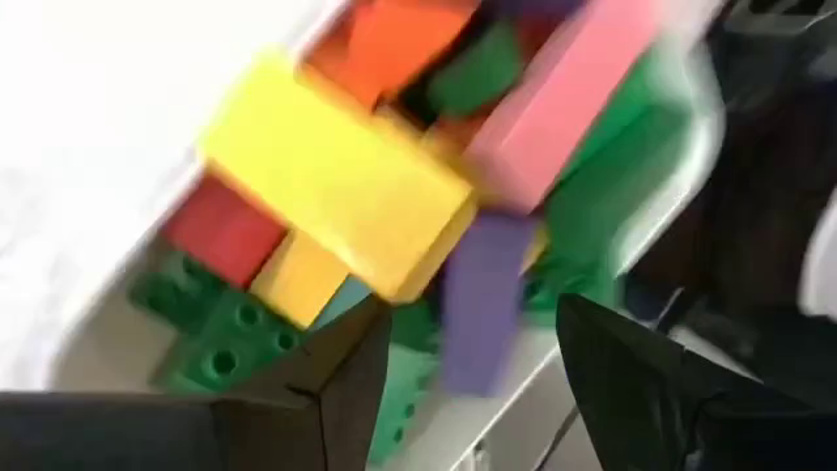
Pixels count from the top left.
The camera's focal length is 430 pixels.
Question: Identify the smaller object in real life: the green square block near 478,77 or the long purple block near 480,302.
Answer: the green square block

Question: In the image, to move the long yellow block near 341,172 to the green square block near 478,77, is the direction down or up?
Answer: up

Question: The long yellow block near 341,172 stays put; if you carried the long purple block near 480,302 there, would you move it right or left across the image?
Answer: left

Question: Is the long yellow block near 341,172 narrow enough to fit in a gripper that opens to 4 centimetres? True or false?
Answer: true

